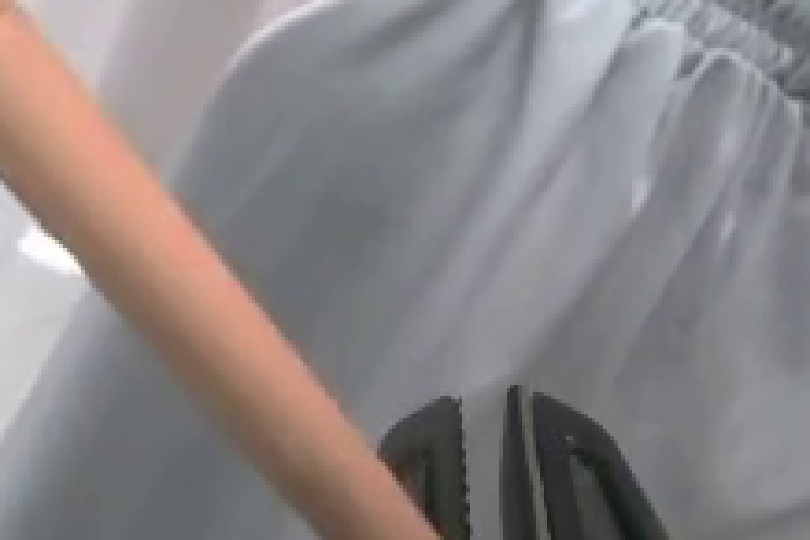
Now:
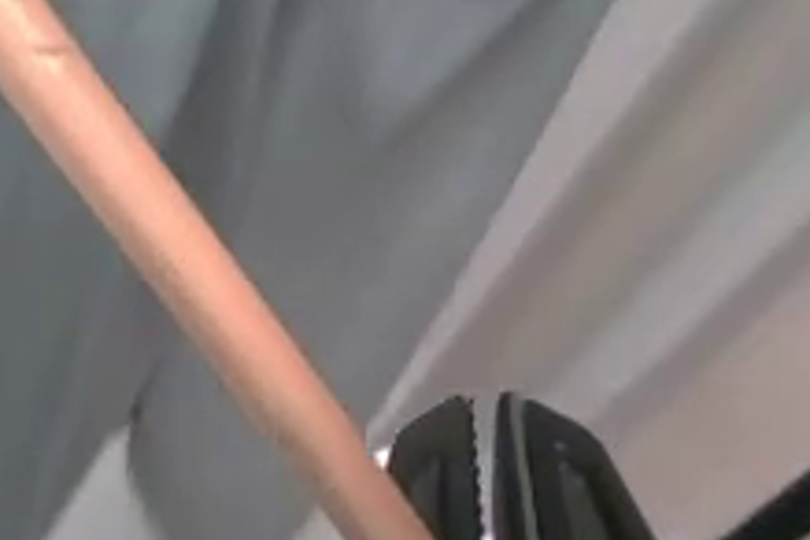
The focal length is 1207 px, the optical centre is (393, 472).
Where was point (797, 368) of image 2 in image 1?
out of view
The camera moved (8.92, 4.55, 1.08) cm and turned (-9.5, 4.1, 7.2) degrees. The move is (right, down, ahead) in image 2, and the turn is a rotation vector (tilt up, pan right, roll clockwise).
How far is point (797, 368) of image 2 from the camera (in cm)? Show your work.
In image 1: out of view, so can't triangulate
Estimated depth ≈ 120.1 cm
